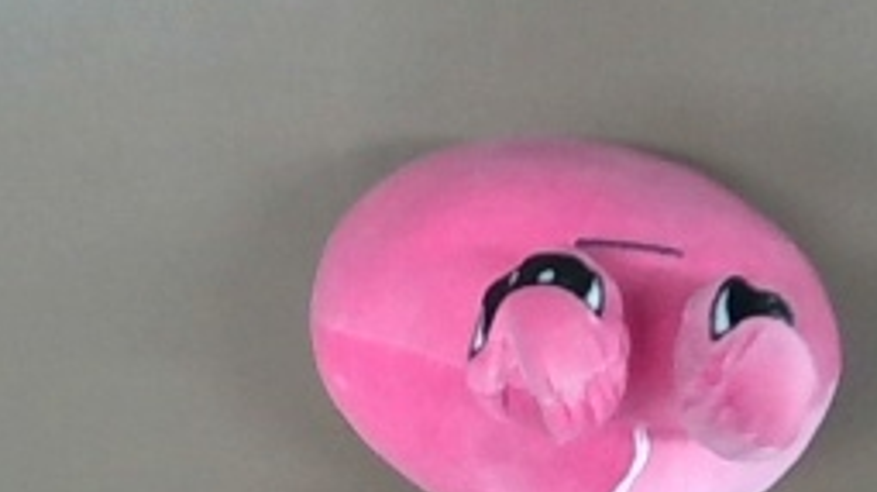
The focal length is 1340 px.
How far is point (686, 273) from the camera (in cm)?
41.4
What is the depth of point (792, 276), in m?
0.468
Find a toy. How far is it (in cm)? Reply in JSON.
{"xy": [558, 321], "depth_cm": 36.3}
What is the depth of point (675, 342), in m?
0.404
